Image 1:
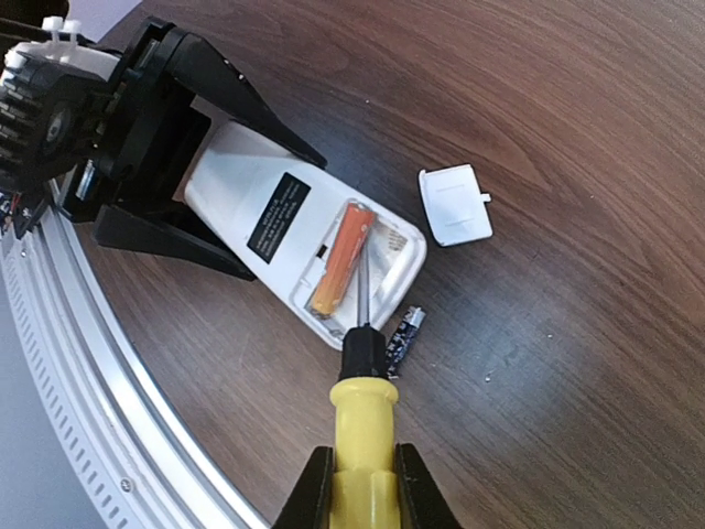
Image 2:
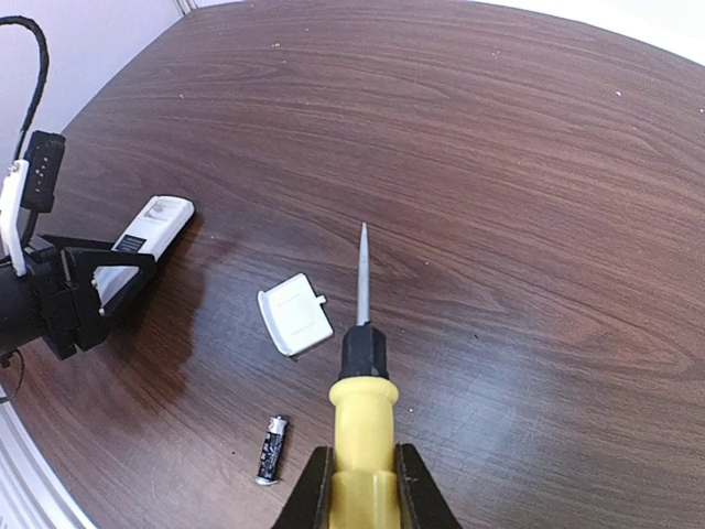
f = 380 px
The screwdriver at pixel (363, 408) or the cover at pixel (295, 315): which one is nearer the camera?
The screwdriver

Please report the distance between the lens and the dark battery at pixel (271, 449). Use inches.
Roughly 7.6 inches

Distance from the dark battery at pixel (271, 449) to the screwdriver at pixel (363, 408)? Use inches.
Roughly 5.4 inches

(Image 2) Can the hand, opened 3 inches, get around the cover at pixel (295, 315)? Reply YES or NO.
YES

